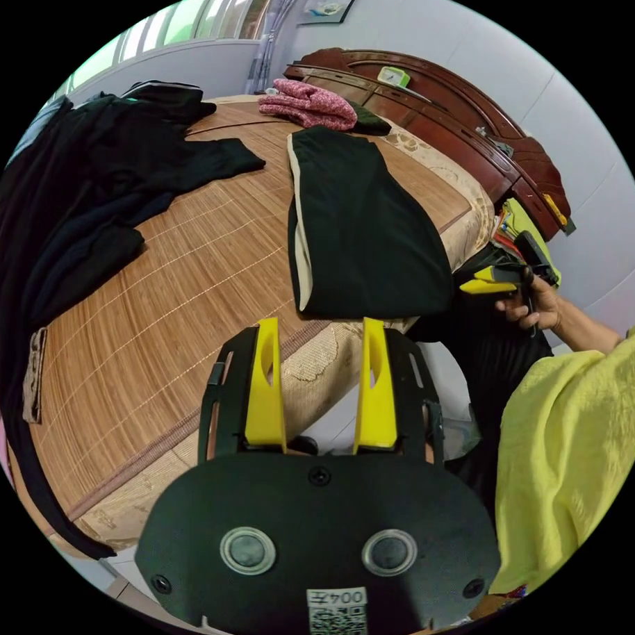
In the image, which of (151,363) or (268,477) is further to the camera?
(151,363)

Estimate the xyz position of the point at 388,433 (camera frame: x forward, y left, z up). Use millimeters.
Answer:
(61, -26, -42)

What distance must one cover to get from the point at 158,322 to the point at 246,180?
1.022ft

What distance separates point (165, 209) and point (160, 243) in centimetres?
8.3

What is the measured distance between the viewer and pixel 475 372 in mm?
315

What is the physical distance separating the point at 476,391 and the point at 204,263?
1.732ft

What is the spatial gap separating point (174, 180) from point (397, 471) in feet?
1.529

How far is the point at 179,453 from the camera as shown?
0.127 metres

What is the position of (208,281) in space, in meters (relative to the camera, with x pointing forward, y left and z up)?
(0.211, 0.131, 0.044)

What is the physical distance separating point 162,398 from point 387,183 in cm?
52.6

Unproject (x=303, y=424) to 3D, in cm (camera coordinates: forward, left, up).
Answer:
(19.1, 1.5, -11.5)

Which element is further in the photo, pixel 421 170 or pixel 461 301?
pixel 421 170

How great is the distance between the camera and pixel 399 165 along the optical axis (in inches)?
23.10

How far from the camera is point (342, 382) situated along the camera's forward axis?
218 millimetres

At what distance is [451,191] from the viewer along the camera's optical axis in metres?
0.629

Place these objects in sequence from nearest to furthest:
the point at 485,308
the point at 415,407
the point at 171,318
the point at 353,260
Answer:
the point at 415,407 < the point at 171,318 < the point at 353,260 < the point at 485,308

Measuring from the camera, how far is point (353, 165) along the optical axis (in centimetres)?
36.3

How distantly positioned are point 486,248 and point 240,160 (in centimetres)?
101.4

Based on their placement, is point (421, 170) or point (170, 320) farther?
point (421, 170)

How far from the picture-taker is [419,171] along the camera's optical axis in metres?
0.626

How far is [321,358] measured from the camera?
0.687 ft

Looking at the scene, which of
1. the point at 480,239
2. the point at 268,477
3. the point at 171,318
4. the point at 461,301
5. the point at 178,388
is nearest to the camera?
the point at 268,477

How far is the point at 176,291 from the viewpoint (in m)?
0.195
